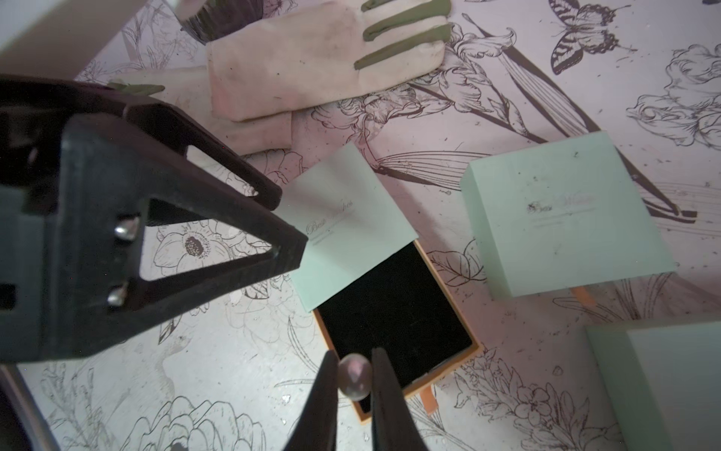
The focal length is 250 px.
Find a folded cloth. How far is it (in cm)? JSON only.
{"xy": [312, 66], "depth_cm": 26.6}
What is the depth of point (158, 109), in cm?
13.5
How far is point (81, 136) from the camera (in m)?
0.060
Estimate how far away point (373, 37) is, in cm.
26.3
